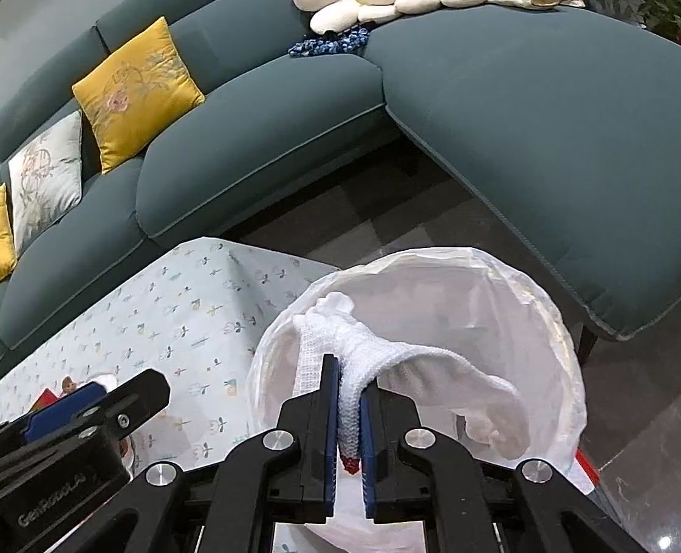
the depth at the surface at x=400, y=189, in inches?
43.3 inches.
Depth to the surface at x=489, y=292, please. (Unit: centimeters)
31.1 centimeters.
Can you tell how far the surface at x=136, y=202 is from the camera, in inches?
33.6 inches.
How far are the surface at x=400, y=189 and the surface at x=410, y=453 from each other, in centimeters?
108.2 centimeters.
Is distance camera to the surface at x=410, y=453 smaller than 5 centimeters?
No.
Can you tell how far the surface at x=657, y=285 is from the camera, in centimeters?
33.4 centimeters.
